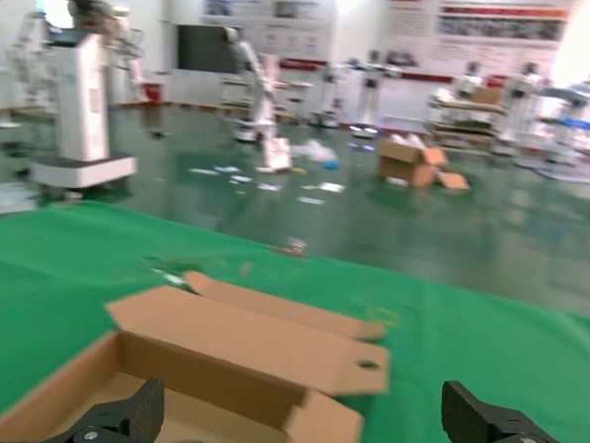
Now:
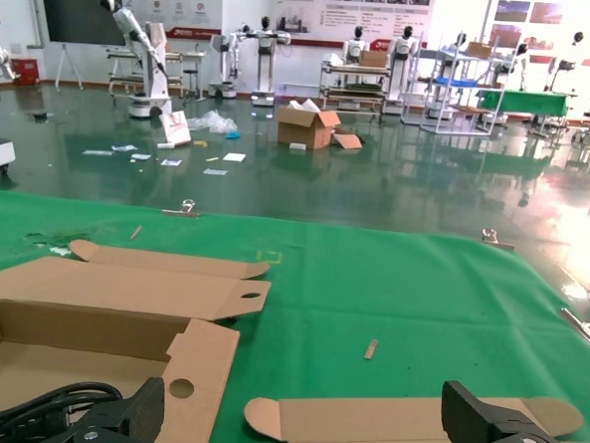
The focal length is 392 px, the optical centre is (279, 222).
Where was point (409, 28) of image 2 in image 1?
[531, 64]
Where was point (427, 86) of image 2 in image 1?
[546, 126]
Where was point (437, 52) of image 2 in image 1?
[562, 90]
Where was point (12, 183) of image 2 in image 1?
[128, 193]
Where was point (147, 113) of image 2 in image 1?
[251, 138]
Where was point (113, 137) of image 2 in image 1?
[218, 158]
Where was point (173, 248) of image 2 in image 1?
[282, 291]
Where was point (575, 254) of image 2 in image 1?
out of view
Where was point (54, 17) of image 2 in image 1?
[181, 48]
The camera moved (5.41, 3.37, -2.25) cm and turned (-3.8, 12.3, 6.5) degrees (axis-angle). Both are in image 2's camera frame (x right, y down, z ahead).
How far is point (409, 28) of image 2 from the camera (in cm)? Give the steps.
Same point in image 1: (531, 64)
Lens distortion: small
Corrected for the turn = (531, 64) rotated by (3.8, -12.3, -6.5) degrees = (412, 29)
Parallax in x = 412 - 409 = 3 px, too small to triangulate
Depth by eye ≈ 522.1 cm
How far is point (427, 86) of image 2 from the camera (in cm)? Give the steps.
Same point in image 1: (546, 126)
Lens distortion: small
Corrected for the turn = (546, 126) rotated by (3.8, -12.3, -6.5) degrees = (429, 87)
Parallax in x = 429 - 427 = 2 px, too small to triangulate
Depth by eye ≈ 520.4 cm
